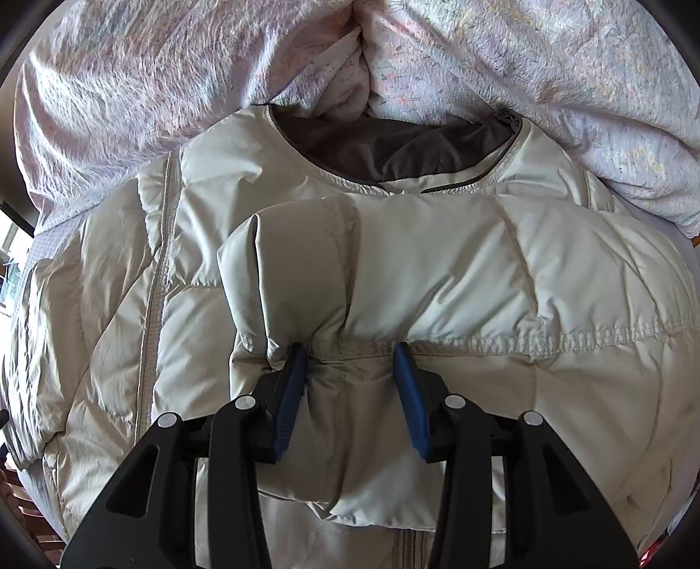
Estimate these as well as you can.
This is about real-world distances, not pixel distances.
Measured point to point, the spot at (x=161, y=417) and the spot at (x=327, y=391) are 7 centimeters apart.
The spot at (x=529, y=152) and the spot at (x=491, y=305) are 13 centimeters apart.
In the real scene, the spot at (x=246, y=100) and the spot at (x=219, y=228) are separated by 11 centimeters, point to point.
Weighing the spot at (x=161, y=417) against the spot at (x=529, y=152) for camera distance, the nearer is the spot at (x=161, y=417).
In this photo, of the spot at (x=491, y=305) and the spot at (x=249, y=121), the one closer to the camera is the spot at (x=491, y=305).
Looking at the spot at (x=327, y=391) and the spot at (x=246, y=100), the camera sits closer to the spot at (x=327, y=391).
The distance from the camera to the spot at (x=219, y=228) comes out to 14 centimeters.
